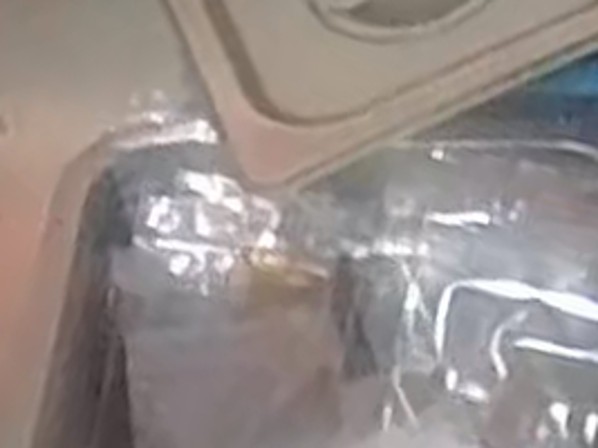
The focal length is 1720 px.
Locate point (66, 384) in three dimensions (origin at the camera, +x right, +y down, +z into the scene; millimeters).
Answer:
(-77, 53, 578)

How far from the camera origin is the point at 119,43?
72.9 cm

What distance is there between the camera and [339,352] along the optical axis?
582 millimetres

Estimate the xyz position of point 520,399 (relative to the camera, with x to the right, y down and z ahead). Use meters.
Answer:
(0.073, 0.058, 0.563)

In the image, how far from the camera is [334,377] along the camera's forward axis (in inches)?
22.82

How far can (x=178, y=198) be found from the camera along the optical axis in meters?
0.61

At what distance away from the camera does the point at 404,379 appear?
574mm

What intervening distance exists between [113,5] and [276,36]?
15.5 centimetres

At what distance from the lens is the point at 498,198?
22.87 inches

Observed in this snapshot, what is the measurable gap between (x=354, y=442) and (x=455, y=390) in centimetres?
3.7

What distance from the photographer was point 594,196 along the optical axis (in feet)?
1.87

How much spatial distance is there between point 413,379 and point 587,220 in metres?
0.08

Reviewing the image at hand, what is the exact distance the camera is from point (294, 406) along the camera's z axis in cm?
57.7

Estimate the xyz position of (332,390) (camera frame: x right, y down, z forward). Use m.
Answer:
(0.011, 0.056, 0.578)

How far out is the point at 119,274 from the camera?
598 mm
